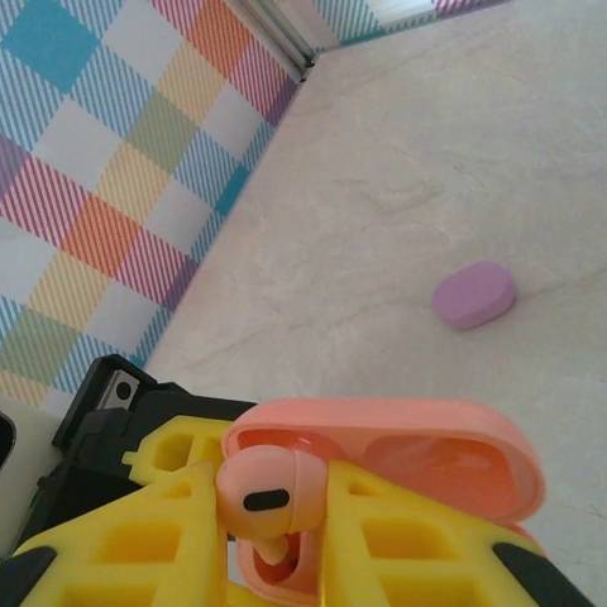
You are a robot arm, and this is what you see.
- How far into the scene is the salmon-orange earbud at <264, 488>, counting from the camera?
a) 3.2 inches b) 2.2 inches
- a)
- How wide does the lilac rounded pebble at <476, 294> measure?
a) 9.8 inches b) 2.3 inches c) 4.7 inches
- b)
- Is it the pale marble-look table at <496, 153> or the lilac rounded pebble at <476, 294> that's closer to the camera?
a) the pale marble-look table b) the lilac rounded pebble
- b)
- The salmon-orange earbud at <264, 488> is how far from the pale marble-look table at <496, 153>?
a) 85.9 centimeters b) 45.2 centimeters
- b)
